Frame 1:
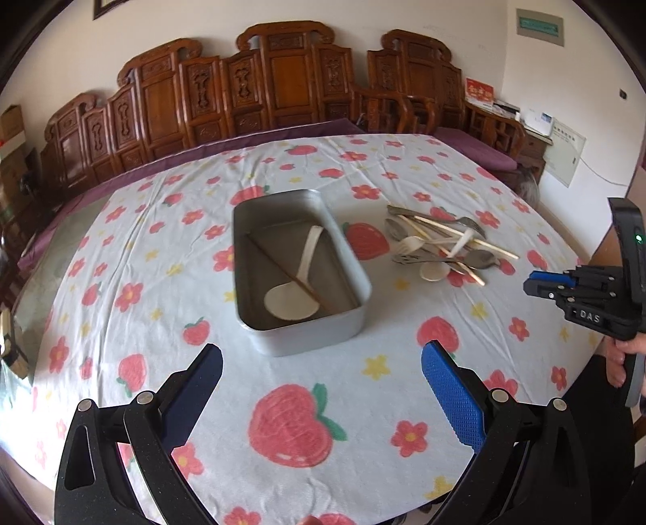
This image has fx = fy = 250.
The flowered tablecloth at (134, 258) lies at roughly 33 centimetres from the camera.
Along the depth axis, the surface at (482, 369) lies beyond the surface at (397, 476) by 6 centimetres.
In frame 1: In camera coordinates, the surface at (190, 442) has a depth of 17 centimetres.
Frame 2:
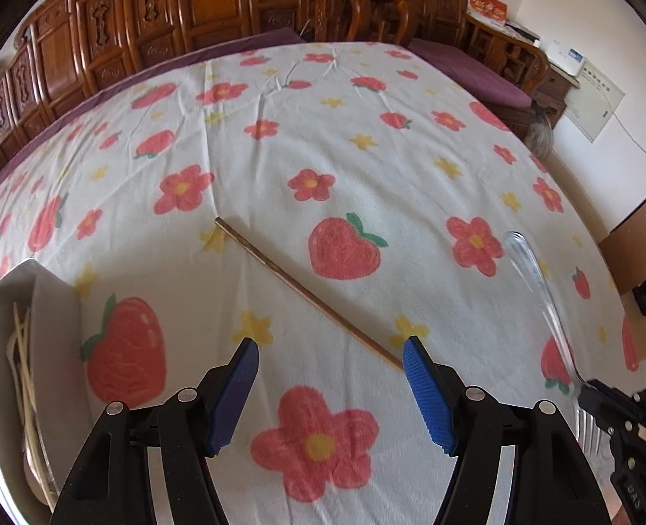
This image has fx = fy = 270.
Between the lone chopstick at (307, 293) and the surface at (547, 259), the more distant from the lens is the surface at (547, 259).
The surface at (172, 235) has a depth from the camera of 18 centimetres.
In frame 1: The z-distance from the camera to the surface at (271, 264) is 31 centimetres.
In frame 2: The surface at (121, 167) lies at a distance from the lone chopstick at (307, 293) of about 25 centimetres.
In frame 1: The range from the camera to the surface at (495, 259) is 32 centimetres.
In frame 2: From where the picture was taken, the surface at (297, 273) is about 17 centimetres away.
